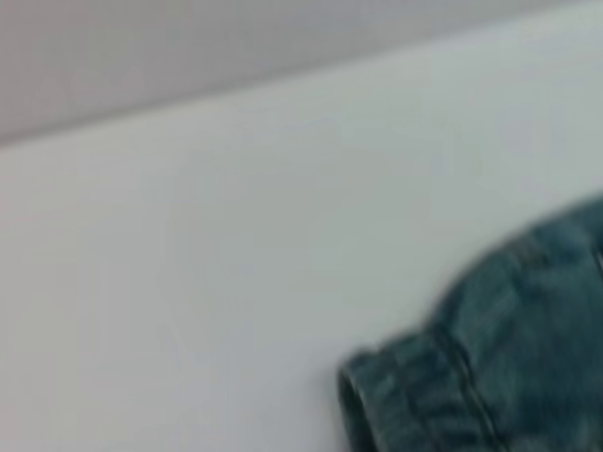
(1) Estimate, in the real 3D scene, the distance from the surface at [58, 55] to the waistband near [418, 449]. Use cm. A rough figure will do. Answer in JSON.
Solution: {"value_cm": 24}
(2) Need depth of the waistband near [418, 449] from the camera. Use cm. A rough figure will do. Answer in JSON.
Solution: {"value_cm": 28}
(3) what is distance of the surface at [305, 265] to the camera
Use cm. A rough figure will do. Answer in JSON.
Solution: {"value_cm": 34}
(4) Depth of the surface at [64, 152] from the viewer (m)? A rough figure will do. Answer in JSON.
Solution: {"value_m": 0.40}
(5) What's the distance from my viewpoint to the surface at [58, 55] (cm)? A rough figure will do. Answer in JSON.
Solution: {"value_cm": 40}
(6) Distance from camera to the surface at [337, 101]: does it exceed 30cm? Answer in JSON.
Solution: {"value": true}
